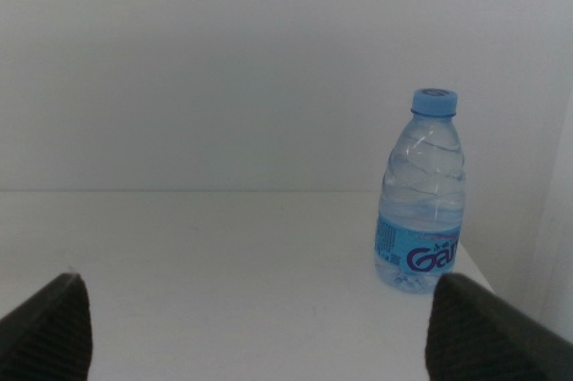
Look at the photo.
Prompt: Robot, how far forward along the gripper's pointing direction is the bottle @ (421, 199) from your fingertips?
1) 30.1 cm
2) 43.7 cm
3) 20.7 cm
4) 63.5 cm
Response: 1

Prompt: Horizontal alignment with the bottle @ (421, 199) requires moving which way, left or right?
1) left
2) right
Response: 2

